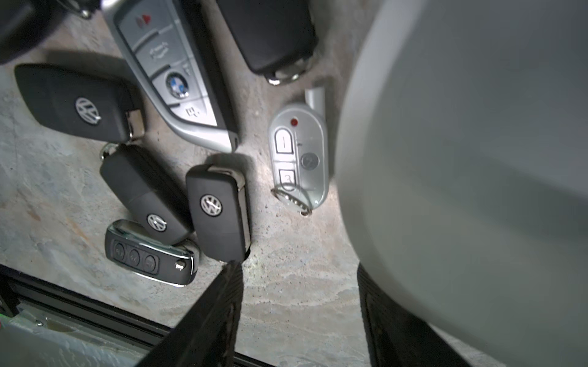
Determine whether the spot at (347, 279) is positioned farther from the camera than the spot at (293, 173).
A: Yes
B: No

A

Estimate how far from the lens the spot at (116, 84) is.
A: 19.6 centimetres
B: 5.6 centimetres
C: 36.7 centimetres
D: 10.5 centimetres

D

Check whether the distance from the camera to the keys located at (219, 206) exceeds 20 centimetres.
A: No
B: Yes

A

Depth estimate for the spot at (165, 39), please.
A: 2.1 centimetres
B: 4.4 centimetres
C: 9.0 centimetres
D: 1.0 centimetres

C

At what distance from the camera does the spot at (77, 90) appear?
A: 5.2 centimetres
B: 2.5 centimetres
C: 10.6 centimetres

C

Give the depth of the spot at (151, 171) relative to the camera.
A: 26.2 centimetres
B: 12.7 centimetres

B

